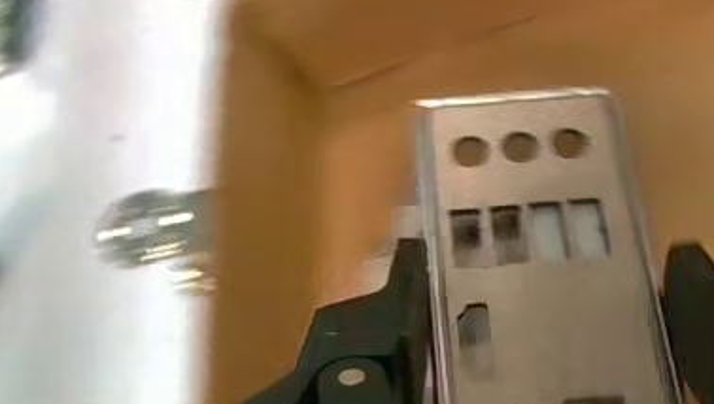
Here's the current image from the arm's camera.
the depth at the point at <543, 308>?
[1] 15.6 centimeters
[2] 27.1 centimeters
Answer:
[1]
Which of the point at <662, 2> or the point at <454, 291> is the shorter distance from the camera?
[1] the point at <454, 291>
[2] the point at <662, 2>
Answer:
[1]
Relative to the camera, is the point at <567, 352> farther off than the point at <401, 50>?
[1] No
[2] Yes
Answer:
[1]
